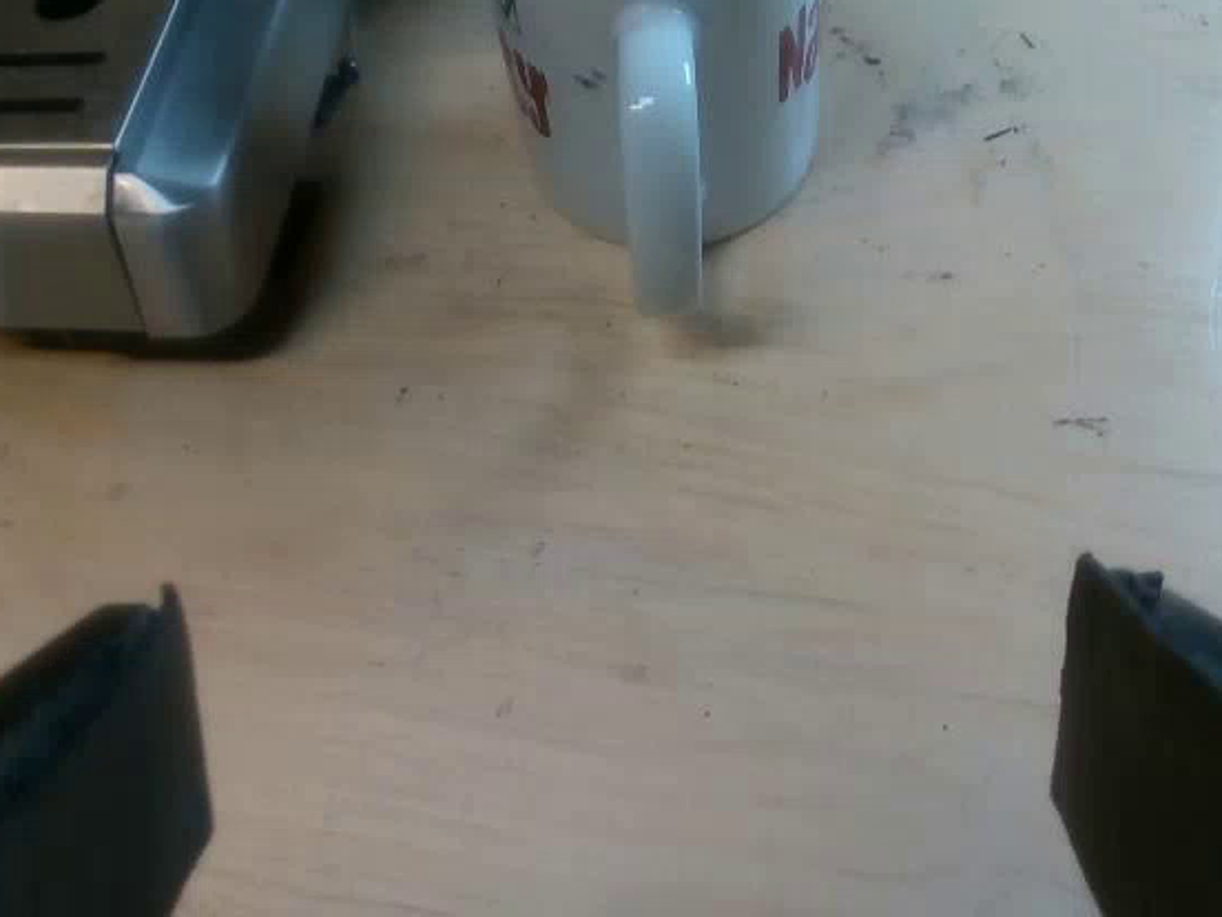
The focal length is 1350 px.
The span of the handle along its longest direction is 6.9 cm.
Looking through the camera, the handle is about 28.7 cm away.
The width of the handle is 1.6 cm.
